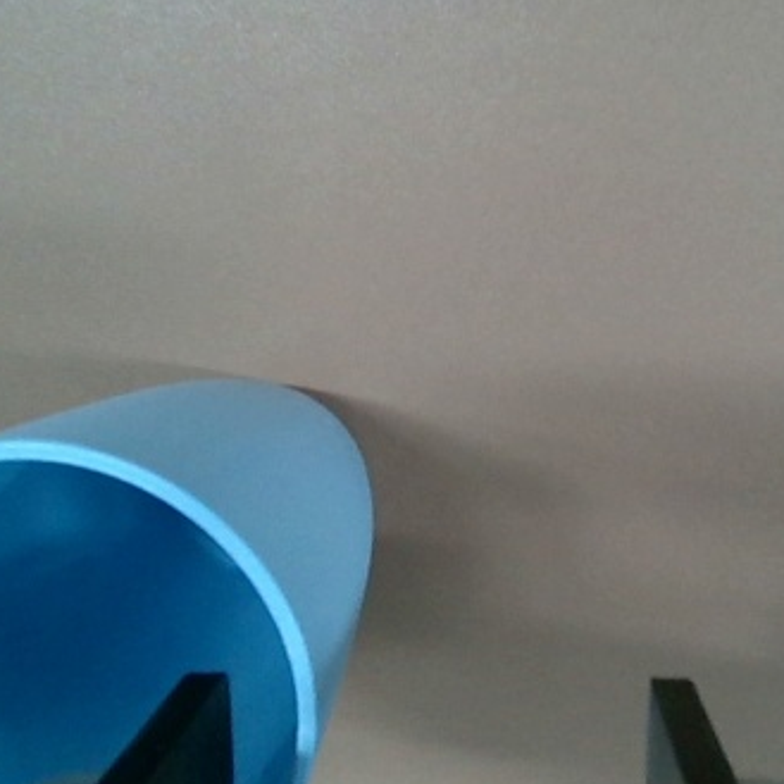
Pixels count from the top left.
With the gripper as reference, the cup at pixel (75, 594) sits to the left.
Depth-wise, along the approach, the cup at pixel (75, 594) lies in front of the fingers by 3 cm.
